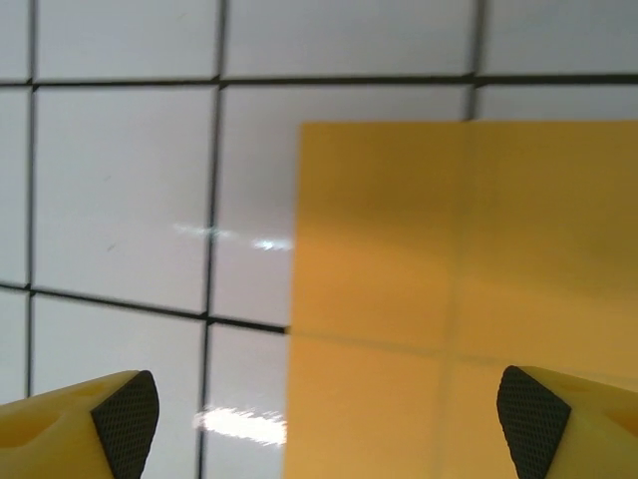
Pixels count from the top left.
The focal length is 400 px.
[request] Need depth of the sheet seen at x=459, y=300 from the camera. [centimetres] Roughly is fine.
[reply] About 14 centimetres.
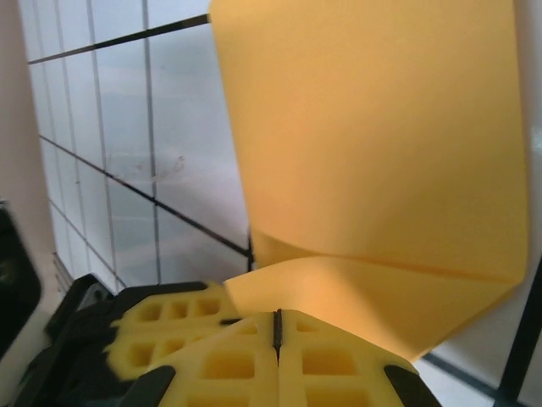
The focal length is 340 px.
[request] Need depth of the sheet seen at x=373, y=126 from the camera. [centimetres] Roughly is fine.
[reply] About 10 centimetres.
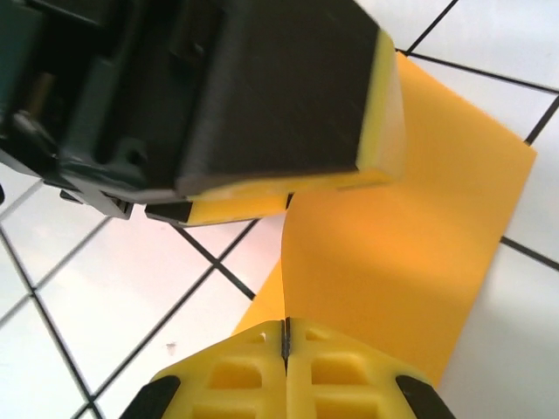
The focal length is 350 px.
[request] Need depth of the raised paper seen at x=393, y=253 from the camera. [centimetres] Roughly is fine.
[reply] About 17 centimetres.
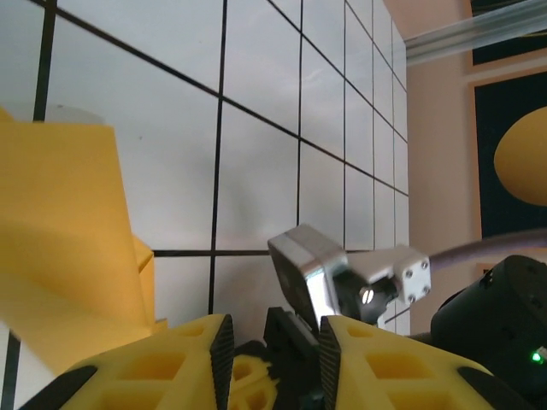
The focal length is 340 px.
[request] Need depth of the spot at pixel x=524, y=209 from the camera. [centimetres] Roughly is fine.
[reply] About 58 centimetres.
